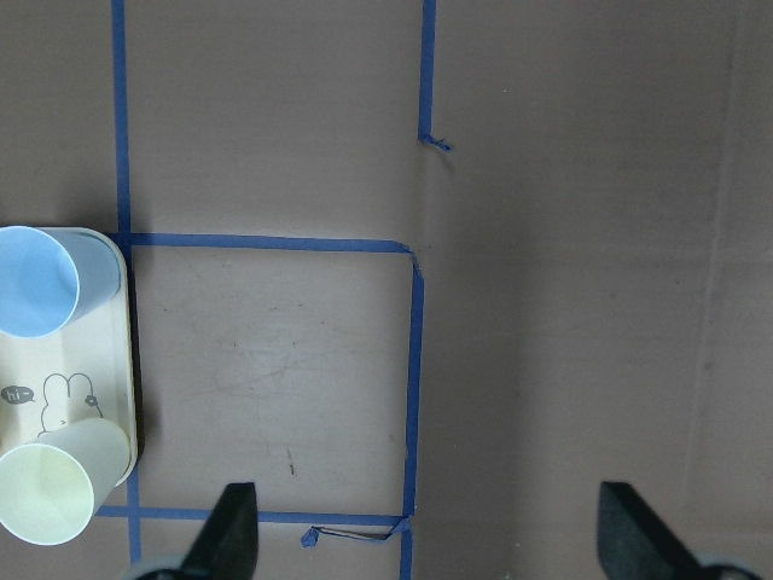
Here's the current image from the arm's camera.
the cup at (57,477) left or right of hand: left
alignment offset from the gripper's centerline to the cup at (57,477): left: 28.8 centimeters, then down: 12.8 centimeters
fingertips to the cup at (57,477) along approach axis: 28.4 centimeters
